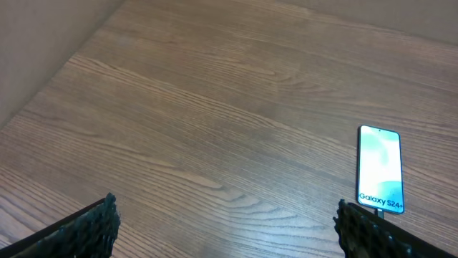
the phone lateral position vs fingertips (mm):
266 right
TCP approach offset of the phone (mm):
249
